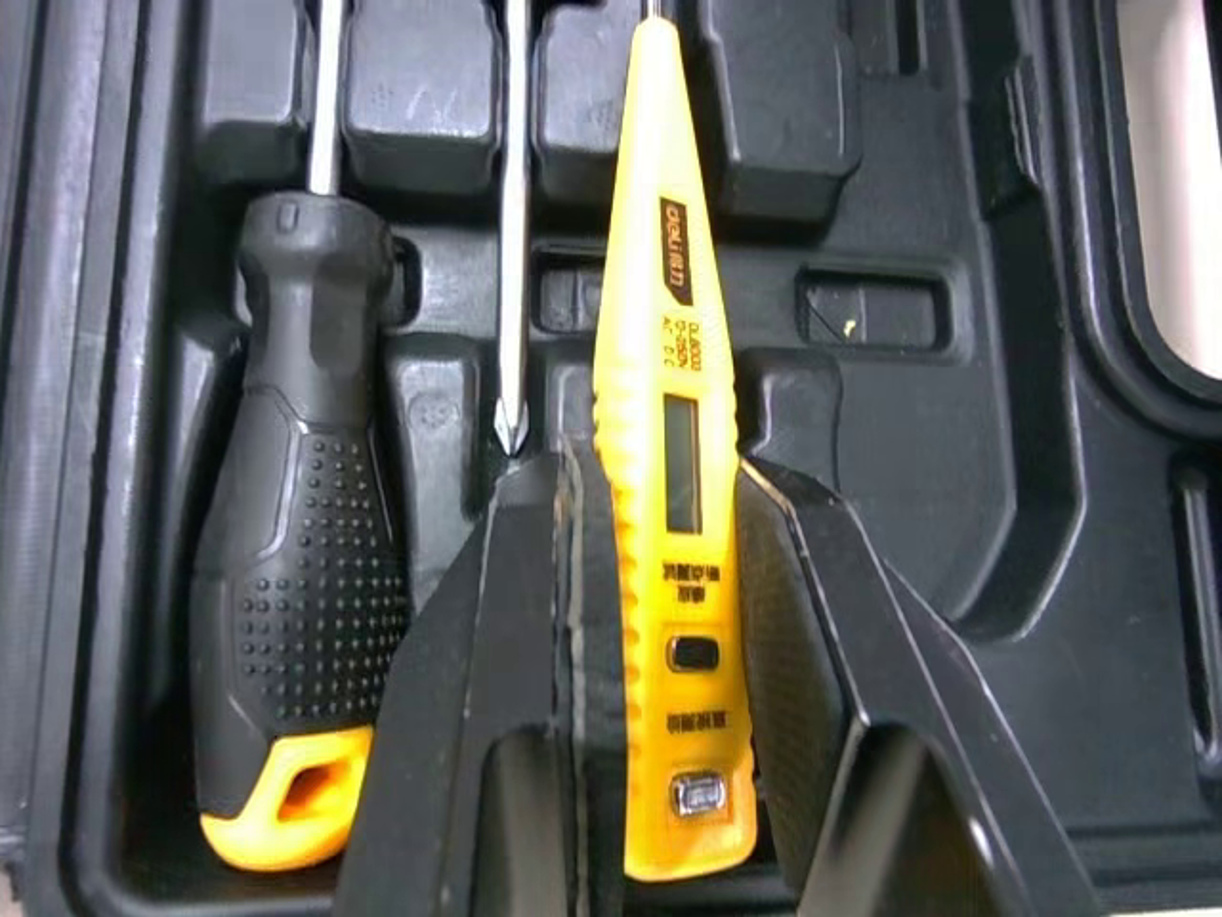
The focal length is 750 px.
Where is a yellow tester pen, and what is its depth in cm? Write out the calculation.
Pixel: (673, 478)
Opposite edges: (596, 446), (735, 437)
Apparent size = sqrt((735 - 596)**2 + (446 - 437)**2) = 139 px
Real size ~ 1.7 cm
Distance = focal length * real size / apparent size = 750 * 1.7 / 139 = 9.2 cm
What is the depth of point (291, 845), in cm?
8.4
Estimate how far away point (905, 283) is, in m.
0.121
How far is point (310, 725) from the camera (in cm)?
8.5
